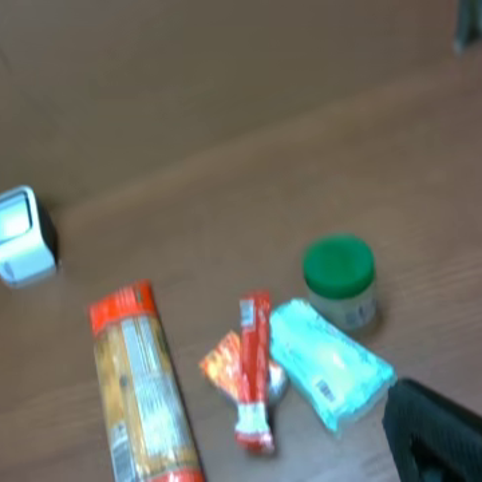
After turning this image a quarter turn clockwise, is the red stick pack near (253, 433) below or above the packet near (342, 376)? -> Above.
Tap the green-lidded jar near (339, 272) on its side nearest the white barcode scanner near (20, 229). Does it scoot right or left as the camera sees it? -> Right.
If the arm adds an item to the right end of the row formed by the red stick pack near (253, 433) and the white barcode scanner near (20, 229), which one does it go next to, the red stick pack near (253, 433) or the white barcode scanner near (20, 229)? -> The red stick pack.
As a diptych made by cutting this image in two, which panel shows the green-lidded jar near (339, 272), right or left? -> Right.
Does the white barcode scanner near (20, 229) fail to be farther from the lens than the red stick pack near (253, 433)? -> No.
